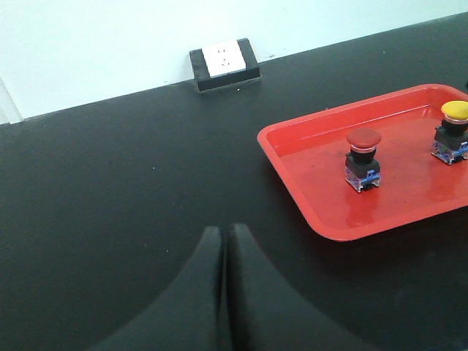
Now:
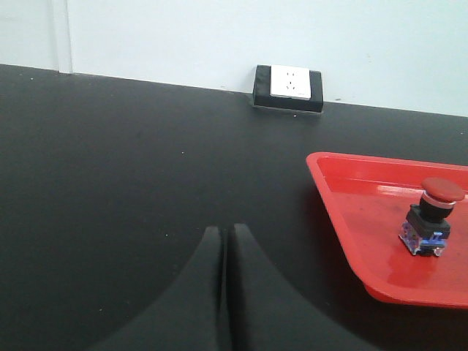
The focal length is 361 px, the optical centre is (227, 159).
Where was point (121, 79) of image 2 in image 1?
[70, 109]
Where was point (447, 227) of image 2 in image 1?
[376, 164]
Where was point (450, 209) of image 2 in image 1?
[374, 150]
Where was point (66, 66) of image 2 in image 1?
[14, 116]
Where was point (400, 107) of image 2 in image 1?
[327, 43]
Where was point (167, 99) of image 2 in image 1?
[120, 116]
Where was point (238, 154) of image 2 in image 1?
[200, 151]
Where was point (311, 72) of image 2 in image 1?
[238, 41]
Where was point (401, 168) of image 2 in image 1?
[336, 115]
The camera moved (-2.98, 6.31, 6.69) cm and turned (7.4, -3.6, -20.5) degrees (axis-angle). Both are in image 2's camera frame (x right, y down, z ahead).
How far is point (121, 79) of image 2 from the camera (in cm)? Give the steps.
Same point in image 1: (70, 109)
Lens distortion: small
Corrected for the turn = (70, 109) rotated by (-7.4, 3.6, 20.5) degrees = (116, 110)
Shift in y = 110 - 79 = 31 px
Pixels from centre = 110 - 159 = -49 px
Depth = (focal length · move down - pixels from centre · move ahead) / shift = (361 · 6.31 - (-49) · 6.69) / 31 = (2277.91 - (-327.81)) / 31 = 2605.72 / 31 = 84.1 cm
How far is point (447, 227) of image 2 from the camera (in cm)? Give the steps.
Same point in image 1: (376, 164)
Lens distortion: small
Corrected for the turn = (376, 164) rotated by (-7.4, 3.6, 20.5) degrees = (386, 270)
Shift in x = 386 - 447 = -61 px
Pixels from centre = 386 - 227 = 159 px
Depth = (focal length · move right - pixels from centre · move ahead) / shift = (361 · (-2.98) - 159 · 6.69) / (-61) = (-1075.78 - 1063.71) / (-61) = -2139.49 / (-61) = 35.1 cm
